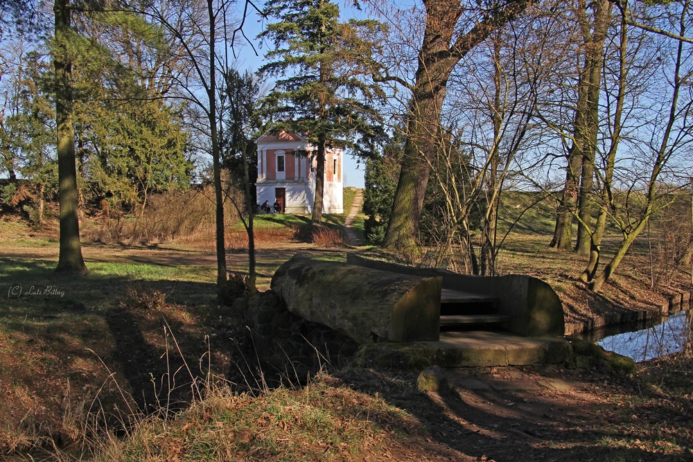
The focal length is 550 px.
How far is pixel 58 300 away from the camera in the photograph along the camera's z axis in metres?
9.64

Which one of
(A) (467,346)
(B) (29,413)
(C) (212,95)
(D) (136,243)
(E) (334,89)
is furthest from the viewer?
(D) (136,243)

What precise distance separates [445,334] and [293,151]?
107 feet

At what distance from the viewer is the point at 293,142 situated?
45031 millimetres

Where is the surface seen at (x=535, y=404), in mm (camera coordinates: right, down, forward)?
(1437, 1324, 4223)

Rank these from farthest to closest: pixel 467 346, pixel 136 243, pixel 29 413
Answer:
pixel 136 243
pixel 29 413
pixel 467 346

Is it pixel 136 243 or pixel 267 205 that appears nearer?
pixel 136 243

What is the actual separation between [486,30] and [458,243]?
408 centimetres

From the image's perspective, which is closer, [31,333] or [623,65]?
[31,333]

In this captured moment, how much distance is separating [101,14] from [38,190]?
20.1m

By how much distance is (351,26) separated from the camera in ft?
33.1

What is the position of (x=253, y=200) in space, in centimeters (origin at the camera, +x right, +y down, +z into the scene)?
(-741, -242, 4412)

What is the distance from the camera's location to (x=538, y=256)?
17531 millimetres

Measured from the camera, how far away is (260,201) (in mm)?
47000

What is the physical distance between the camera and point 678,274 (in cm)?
1426

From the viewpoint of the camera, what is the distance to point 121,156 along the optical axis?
28.4 meters

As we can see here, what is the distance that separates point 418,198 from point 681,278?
7.32 metres

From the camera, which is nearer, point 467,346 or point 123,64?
point 467,346

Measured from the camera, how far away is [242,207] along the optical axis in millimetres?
32281

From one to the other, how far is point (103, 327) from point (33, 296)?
2.61 m

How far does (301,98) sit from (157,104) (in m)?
7.56

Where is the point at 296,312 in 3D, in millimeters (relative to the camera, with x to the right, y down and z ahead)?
(-676, 1106, 7570)

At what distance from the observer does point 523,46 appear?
8414 millimetres
